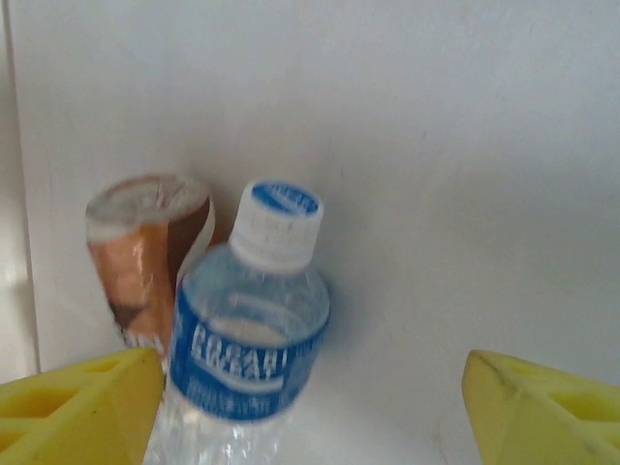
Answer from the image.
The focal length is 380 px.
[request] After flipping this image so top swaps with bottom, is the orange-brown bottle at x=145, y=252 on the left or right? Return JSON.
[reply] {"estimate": "left"}
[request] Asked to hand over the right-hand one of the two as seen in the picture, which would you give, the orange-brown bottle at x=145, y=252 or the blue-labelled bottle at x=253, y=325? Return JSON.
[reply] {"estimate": "the blue-labelled bottle"}
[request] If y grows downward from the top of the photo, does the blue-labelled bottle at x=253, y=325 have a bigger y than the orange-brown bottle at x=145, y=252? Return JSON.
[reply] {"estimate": "yes"}
